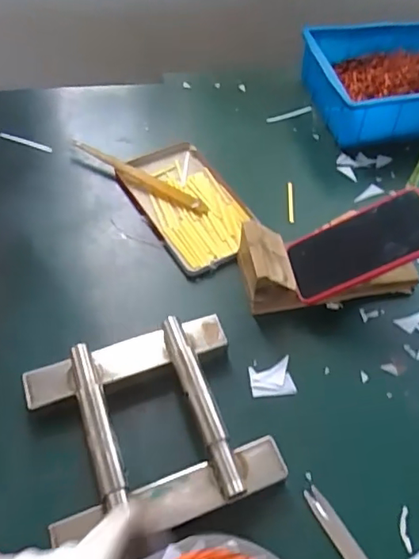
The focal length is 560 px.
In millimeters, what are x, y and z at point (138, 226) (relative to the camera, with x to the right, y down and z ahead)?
(-86, -66, 682)

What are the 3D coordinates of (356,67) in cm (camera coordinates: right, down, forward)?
(22.9, -33.0, 83.0)

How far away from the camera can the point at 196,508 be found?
18.76 inches

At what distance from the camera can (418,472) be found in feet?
1.713

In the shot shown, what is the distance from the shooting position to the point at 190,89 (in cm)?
85.0

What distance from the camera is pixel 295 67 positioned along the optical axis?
84.8cm

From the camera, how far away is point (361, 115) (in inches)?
29.34

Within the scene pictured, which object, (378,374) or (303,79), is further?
(303,79)

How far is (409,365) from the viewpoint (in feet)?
1.932

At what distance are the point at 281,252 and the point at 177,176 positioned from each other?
20.5cm

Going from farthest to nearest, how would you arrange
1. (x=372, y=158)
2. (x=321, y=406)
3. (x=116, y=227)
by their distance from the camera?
(x=372, y=158), (x=116, y=227), (x=321, y=406)

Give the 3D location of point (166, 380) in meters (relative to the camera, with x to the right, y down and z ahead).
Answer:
(-0.041, 0.098, 0.561)

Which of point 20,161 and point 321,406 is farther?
point 20,161

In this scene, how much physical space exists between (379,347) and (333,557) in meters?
0.214

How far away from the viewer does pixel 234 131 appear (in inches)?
32.28

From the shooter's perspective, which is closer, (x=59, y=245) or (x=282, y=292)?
(x=282, y=292)

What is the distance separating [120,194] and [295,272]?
0.829 ft

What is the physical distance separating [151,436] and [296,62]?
611 millimetres

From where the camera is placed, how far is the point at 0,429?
23.80 inches

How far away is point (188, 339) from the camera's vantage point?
0.575 metres

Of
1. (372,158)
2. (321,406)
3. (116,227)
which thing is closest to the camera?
(321,406)

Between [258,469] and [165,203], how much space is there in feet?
1.144

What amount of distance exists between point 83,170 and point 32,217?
0.349 ft
